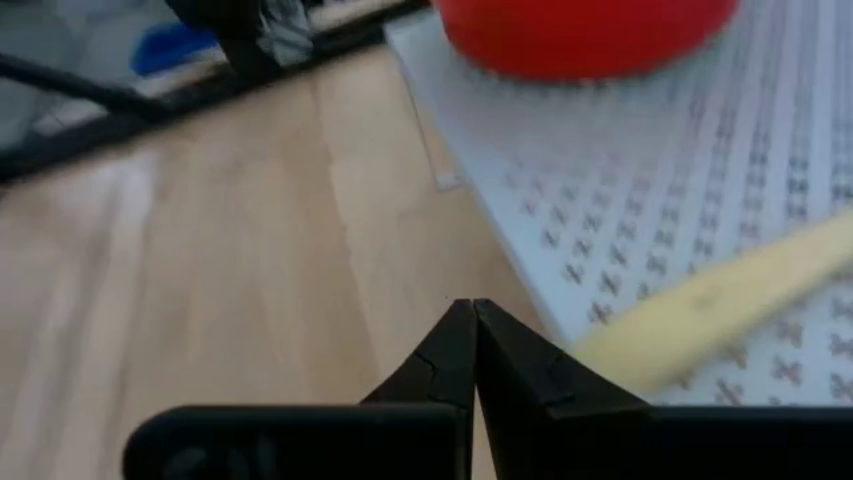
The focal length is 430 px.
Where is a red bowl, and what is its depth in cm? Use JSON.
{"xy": [543, 39], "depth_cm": 16.7}
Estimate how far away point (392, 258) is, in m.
0.335
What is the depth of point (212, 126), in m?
0.527
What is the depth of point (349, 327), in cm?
30.4
